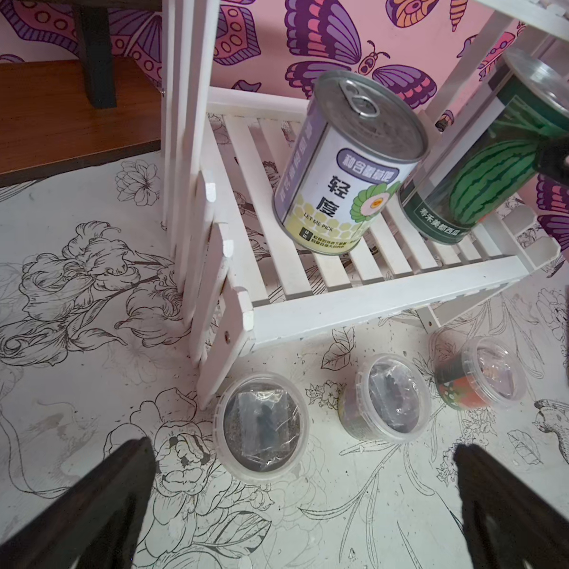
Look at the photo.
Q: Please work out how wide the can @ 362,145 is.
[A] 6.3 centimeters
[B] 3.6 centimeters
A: A
